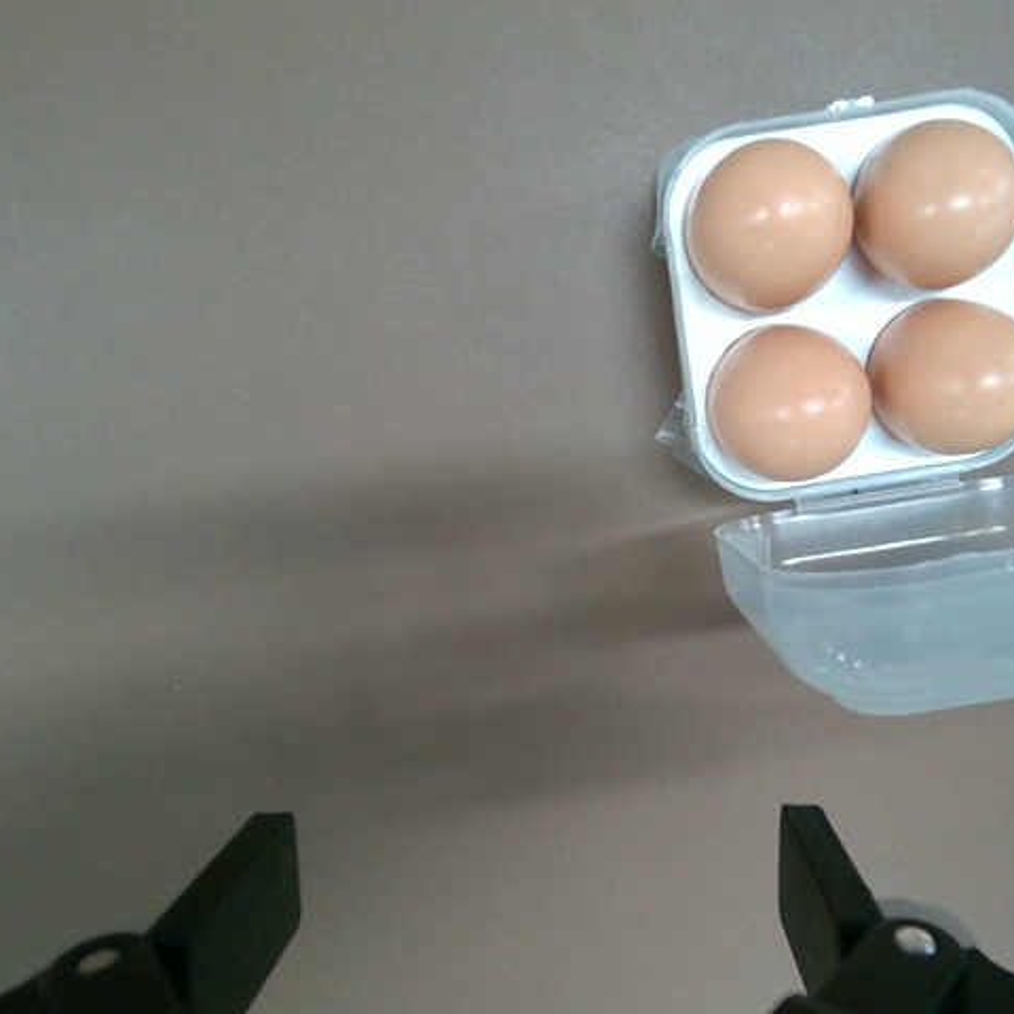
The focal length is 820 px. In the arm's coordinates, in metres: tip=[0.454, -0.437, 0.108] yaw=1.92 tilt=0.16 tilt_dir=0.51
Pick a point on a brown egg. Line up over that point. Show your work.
Brown egg: at (772, 212)
Spot straight below the gripper: (554, 621)
Error right in the picture ≈ 0.059 m
Error up in the picture ≈ 0.123 m
Picture right, in the arm's axes = (cos(yaw), sin(yaw)) = (cos(1.92), sin(1.92)) = (-0.342, 0.940)
Picture up, in the arm's axes = (-sin(yaw), cos(yaw)) = (-0.940, -0.342)
Move = error right × picture right + error up × picture up = 0.059 × (-0.342, 0.940) + 0.123 × (-0.940, -0.342) = (-0.136, 0.013) m
Target = tip + move = (0.454, -0.437) + (-0.136, 0.013) = (0.318, -0.424) m
Distance to move = √((-0.136)² + 0.013²) = 0.137 m
Lined up already (within 0.02 m)? 0.137 ≥ 0.02, so no
